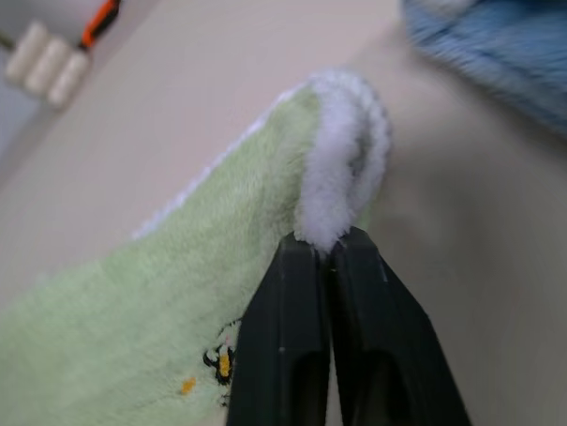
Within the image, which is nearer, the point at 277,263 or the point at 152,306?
the point at 277,263

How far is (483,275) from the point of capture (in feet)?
0.310

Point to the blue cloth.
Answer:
(511, 42)

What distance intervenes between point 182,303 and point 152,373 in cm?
3.2

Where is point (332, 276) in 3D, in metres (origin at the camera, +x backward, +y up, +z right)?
(-0.076, -0.013, 0.010)

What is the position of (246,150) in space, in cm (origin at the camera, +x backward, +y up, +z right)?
(-15.9, 2.7, -1.6)

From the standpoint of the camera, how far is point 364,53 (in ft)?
0.482

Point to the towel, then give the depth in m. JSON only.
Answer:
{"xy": [211, 259], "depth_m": 0.152}

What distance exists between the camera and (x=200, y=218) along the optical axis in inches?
6.47

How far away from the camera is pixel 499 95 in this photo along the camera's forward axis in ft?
0.358

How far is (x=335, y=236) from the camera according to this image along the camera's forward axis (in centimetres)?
8.3

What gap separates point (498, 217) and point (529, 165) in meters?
0.016

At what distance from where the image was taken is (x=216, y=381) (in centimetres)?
13.4

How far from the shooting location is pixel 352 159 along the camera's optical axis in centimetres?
10.6

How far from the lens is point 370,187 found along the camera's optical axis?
11.0cm

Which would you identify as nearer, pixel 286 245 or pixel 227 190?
pixel 286 245

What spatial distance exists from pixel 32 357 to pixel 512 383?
25.3 centimetres

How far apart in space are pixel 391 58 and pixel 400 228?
0.068 metres

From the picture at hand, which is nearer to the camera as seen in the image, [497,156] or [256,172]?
[497,156]
